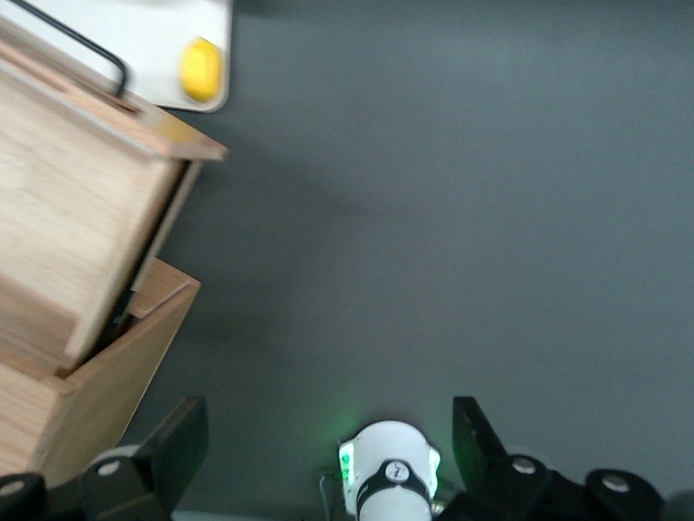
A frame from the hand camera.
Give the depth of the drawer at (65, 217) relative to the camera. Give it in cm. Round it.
40 cm
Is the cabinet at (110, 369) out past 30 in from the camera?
nope
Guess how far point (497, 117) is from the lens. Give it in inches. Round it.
24 in
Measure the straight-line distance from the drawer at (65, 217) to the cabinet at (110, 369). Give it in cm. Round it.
16 cm
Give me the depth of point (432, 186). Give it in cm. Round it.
65 cm
